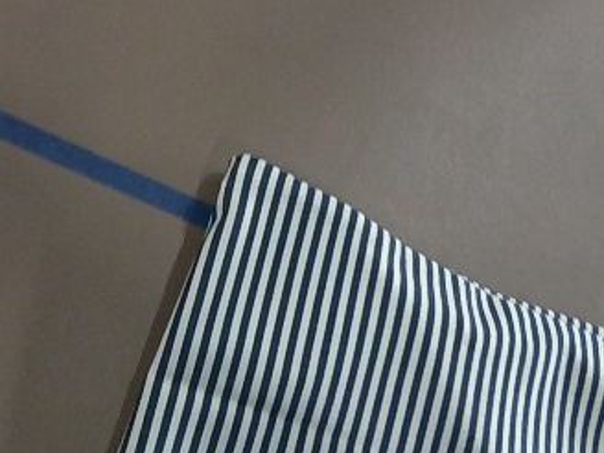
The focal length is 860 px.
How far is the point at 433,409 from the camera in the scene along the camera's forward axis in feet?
1.12

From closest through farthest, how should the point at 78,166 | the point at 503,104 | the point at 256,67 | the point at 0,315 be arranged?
the point at 0,315 < the point at 78,166 < the point at 256,67 < the point at 503,104

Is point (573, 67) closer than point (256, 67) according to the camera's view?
No

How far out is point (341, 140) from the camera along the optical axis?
0.36 m

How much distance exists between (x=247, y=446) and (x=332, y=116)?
0.14 meters

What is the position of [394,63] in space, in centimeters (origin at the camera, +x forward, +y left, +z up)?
(38.0, -4.2, 7.3)

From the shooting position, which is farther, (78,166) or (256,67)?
(256,67)

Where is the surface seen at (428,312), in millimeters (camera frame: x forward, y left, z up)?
(351, -51, -35)

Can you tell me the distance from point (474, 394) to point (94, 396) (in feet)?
0.48

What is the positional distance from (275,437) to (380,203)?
10.4cm

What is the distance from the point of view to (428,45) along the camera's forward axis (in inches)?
15.30

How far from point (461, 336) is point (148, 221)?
0.442 ft

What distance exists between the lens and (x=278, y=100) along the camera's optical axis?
1.168 feet

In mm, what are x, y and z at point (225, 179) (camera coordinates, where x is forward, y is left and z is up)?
(338, 30, 19)

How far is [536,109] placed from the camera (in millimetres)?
401

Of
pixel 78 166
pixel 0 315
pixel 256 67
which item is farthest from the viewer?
pixel 256 67

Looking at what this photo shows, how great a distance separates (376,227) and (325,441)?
86 mm

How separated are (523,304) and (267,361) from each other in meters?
0.12

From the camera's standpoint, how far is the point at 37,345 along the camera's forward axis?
0.992 feet

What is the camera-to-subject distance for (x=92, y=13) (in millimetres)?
339

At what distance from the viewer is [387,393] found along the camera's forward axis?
338 mm

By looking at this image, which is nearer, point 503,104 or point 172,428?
point 172,428

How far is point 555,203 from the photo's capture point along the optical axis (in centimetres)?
39.1
